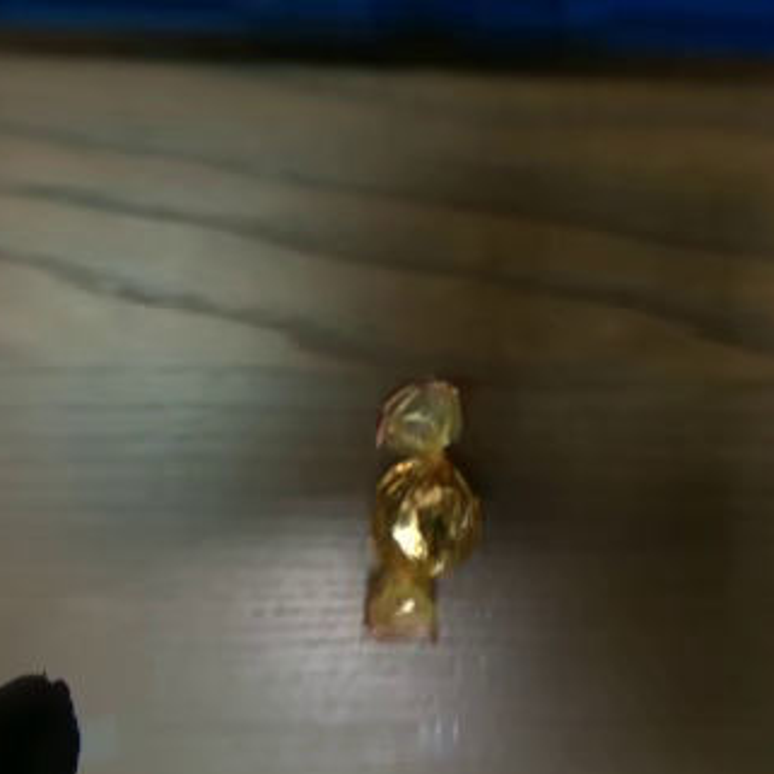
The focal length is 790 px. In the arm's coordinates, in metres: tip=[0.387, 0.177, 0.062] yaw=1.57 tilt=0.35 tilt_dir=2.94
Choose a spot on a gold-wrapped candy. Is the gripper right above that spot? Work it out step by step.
Gold-wrapped candy: at (423, 512)
Where the gripper would land: (433, 548)
Gap right in the picture ≈ -0.002 m
Gap up in the picture ≈ 0.007 m
Picture right, in the arm's axes = (cos(yaw), sin(yaw)) = (cos(1.57), sin(1.57)) = (0.001, 1.000)
Picture up, in the arm's axes = (-sin(yaw), cos(yaw)) = (-1.000, 0.001)
Move = gap right × picture right + gap up × picture up = -0.002 × (0.001, 1.000) + 0.007 × (-1.000, 0.001) = (-0.007, -0.002) m
Target = tip + move = (0.387, 0.177) + (-0.007, -0.002) = (0.380, 0.175) m
Length of the move = √((-0.007)² + (-0.002)²) = 0.007 m
Lined up (within 0.02 m)? 0.007 < 0.02, so yes
